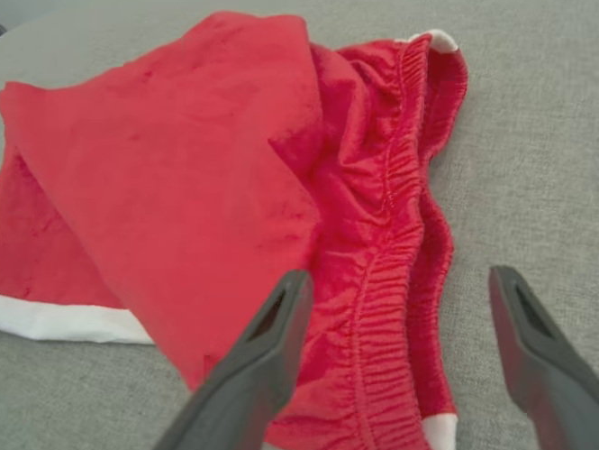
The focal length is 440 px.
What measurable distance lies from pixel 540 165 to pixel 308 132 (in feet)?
0.340

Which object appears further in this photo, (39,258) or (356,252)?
(39,258)

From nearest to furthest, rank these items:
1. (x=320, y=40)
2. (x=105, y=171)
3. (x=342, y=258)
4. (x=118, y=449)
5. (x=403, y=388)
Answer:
1. (x=403, y=388)
2. (x=342, y=258)
3. (x=118, y=449)
4. (x=105, y=171)
5. (x=320, y=40)

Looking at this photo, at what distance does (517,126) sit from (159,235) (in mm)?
169

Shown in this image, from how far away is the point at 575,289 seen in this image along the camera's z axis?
0.150 m

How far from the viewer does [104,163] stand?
22.8 cm

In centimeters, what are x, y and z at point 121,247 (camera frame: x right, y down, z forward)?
(-7.3, 1.0, 20.1)

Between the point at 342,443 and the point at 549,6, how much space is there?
0.284 m

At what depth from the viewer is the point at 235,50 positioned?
222mm

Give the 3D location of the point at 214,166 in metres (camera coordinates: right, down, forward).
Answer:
(-0.034, -0.024, 0.197)

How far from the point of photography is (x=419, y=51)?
19.3 centimetres

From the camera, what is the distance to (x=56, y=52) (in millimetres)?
450

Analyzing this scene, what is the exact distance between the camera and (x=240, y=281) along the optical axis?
0.161 meters

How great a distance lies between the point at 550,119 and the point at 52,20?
1.730 ft

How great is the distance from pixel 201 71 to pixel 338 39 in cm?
11.6

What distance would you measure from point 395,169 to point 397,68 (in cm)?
6.0

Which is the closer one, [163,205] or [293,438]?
[293,438]

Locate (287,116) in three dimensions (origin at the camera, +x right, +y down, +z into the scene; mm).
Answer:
(-4, -43, 184)

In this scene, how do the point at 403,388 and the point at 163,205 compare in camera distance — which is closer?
the point at 403,388

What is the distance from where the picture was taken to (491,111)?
215 mm

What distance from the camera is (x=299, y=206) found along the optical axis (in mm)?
165

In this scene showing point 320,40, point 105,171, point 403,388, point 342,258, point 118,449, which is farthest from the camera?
point 320,40

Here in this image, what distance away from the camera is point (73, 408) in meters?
0.207
